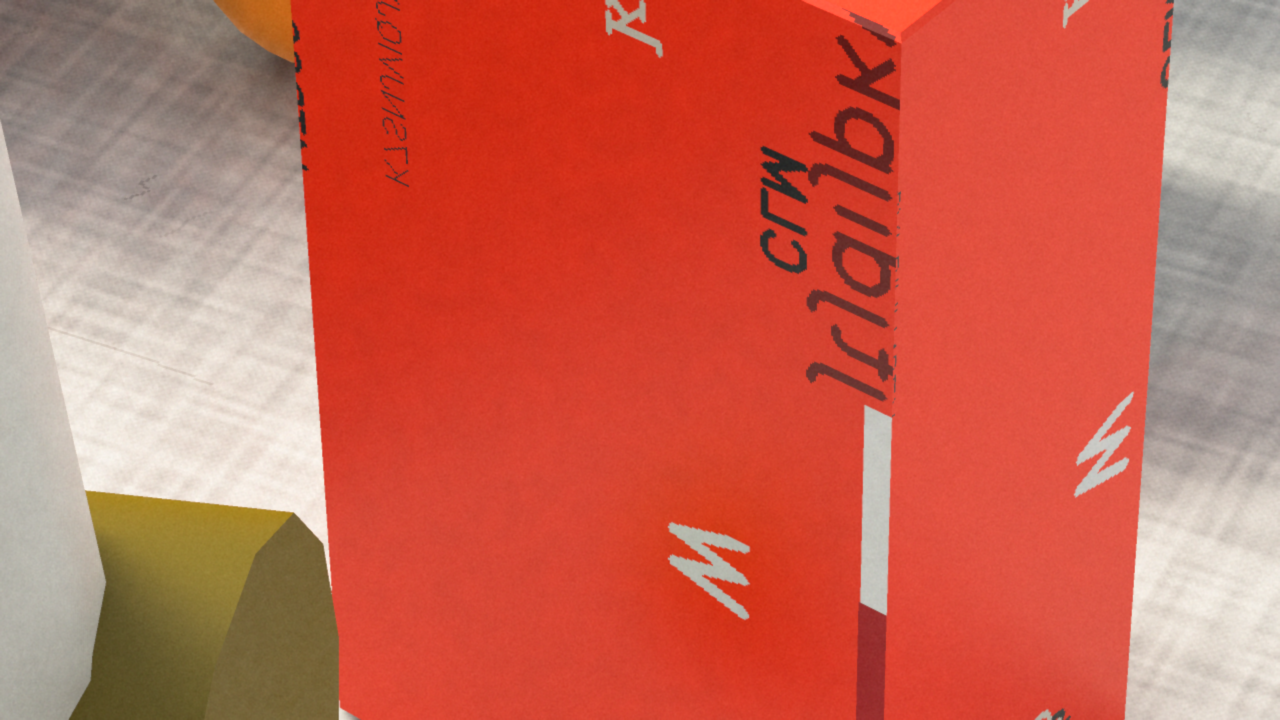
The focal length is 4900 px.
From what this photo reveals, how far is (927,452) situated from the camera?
25.38 inches

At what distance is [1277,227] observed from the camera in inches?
33.16

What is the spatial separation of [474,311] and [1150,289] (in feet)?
0.308

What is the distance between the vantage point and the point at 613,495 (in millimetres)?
679

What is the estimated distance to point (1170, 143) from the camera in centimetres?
86.1

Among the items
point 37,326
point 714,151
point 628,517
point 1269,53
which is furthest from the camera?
point 1269,53

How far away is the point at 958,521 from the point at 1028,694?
1.98 inches

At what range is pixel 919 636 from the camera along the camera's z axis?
0.665 meters

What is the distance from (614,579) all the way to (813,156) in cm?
9.5

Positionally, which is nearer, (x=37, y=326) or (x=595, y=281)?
(x=37, y=326)

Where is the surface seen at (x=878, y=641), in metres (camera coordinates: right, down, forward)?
(0.032, 0.038, 0.658)

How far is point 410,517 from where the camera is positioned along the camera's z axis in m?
0.712

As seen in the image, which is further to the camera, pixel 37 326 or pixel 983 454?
pixel 983 454

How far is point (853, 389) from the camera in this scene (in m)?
0.634

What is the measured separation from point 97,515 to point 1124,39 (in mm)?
217

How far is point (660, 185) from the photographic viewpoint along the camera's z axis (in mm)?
638

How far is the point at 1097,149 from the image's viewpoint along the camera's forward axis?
2.133 feet

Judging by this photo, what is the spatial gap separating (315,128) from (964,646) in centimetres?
11.5

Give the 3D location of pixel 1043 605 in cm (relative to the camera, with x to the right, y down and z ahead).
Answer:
(5.7, 3.5, 69.4)

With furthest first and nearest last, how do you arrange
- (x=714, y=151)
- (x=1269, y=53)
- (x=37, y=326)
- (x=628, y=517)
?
(x=1269, y=53) > (x=628, y=517) > (x=714, y=151) > (x=37, y=326)

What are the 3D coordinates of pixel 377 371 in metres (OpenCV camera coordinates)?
(-0.037, 0.002, 0.699)

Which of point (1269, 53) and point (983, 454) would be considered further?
point (1269, 53)

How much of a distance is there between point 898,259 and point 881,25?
1.36 inches
